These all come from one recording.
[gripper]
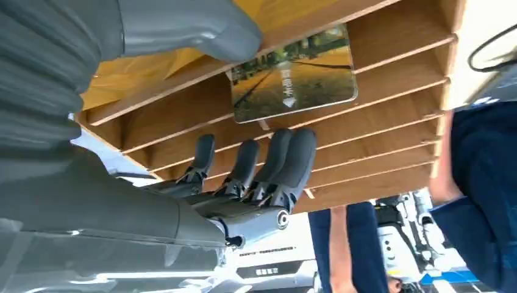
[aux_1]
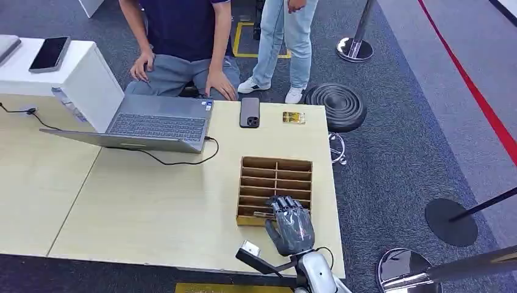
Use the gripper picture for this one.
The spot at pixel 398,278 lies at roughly 169 cm from the camera.
